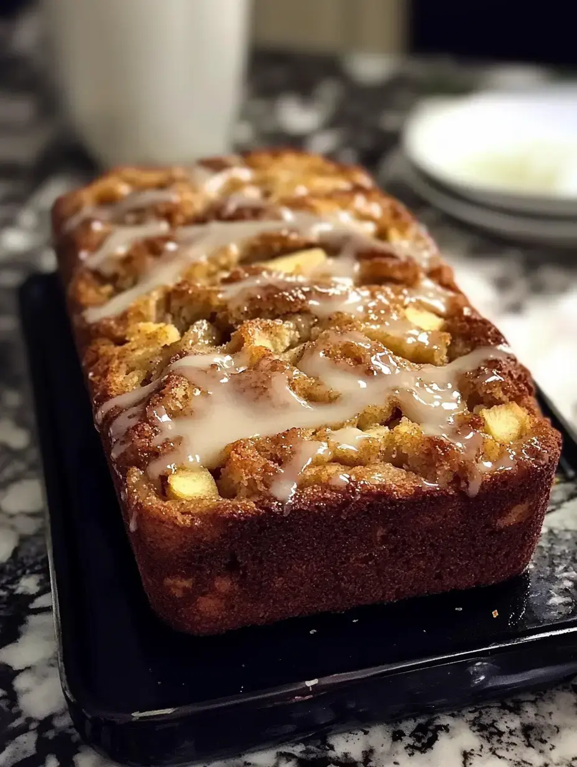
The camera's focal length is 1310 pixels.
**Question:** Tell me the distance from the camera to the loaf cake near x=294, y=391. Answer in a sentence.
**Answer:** From the lens, the loaf cake near x=294, y=391 is about 39.0 centimetres away.

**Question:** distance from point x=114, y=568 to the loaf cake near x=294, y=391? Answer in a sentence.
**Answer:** distance from point x=114, y=568 to the loaf cake near x=294, y=391 is roughly 7.5 centimetres

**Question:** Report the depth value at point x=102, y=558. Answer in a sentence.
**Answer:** The camera's distance to point x=102, y=558 comes out to 39.4 centimetres.

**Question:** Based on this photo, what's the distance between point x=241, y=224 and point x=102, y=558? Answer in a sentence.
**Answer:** Point x=241, y=224 and point x=102, y=558 are 14.2 centimetres apart.

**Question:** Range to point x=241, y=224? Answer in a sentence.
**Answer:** The camera sees point x=241, y=224 at a depth of 47.5 centimetres.

